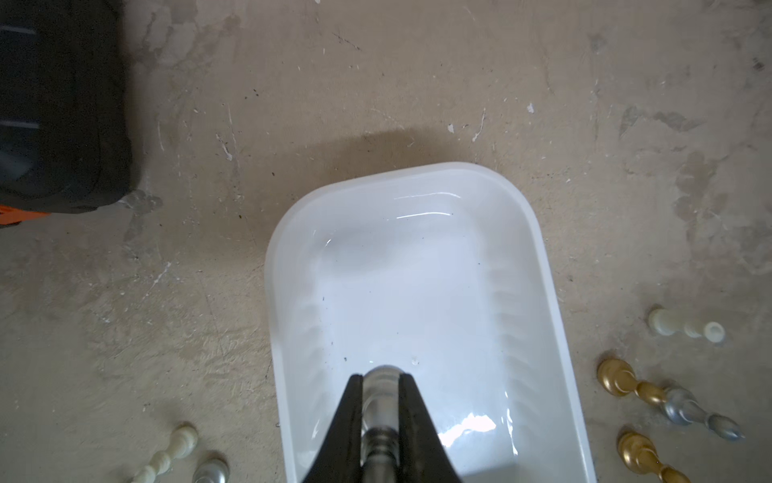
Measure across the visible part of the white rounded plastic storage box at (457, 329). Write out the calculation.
True span ≈ 16.3 cm
Edges: (271, 349), (560, 318)
Apparent span = √((560 - 271)² + (349 - 318)²) = 291 px
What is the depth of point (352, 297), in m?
0.216
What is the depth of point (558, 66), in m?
0.239
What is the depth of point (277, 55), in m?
0.242
